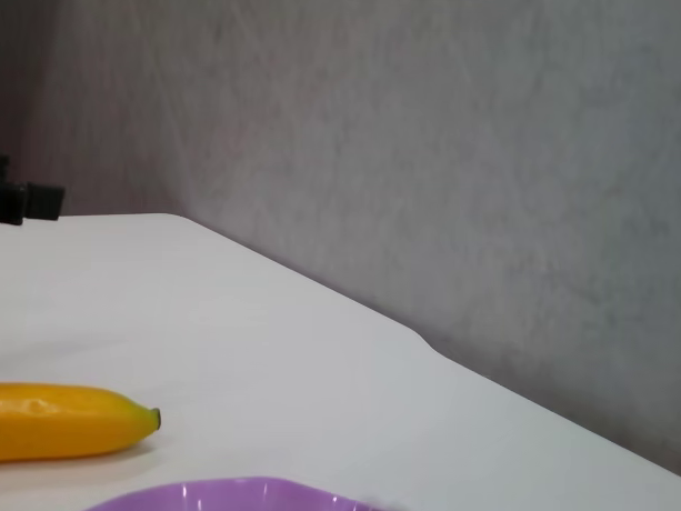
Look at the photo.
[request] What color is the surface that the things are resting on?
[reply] White
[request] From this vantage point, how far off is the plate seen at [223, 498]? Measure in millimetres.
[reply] Around 355 millimetres.
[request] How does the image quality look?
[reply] The image is somewhat soft, with fairly even indoor lighting.
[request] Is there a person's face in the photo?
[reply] No
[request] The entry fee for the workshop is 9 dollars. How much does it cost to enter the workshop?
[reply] 9 dollars
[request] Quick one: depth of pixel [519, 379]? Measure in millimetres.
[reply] Depth: 627 millimetres.
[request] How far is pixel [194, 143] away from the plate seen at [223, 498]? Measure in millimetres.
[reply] Looks like 623 millimetres.
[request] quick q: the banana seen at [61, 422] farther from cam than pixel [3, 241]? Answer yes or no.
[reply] No
